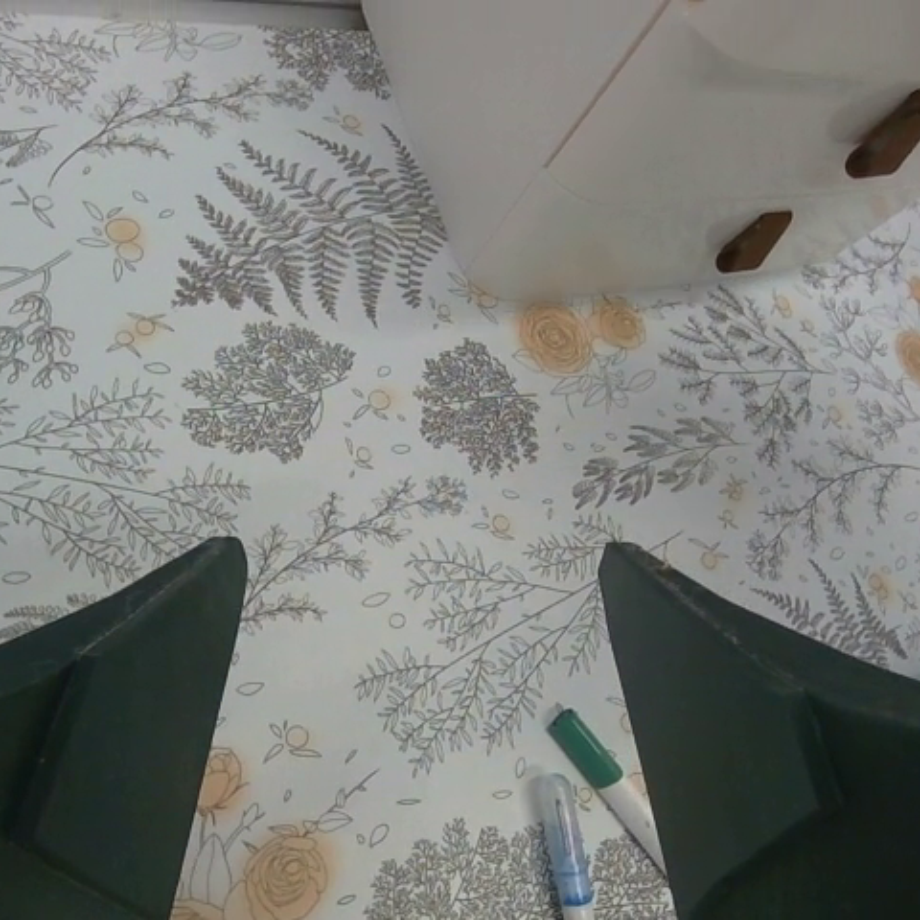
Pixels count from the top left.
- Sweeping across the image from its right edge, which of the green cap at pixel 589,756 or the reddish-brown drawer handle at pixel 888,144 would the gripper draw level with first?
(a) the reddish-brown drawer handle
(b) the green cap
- a
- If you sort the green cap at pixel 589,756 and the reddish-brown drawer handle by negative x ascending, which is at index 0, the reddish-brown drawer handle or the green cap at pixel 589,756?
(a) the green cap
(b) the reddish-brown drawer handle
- b
